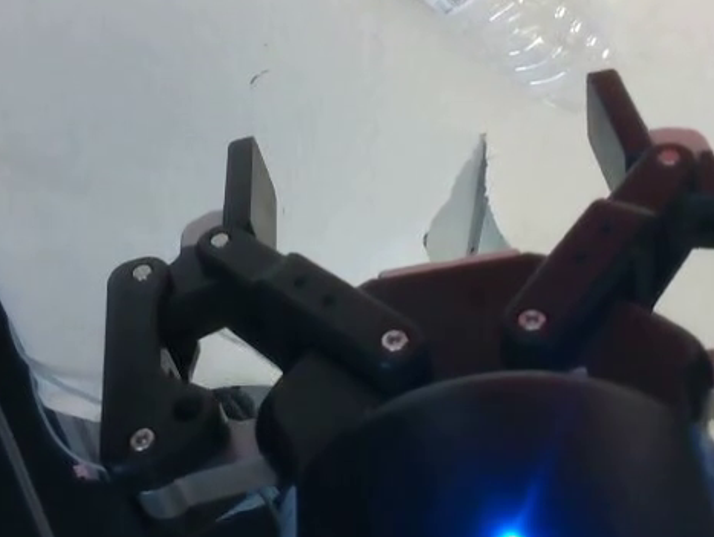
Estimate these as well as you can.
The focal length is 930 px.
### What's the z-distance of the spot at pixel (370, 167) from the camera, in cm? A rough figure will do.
Estimated at 64 cm.

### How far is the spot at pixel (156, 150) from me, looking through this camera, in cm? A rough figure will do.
63 cm or so.

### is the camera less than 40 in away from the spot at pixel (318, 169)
yep

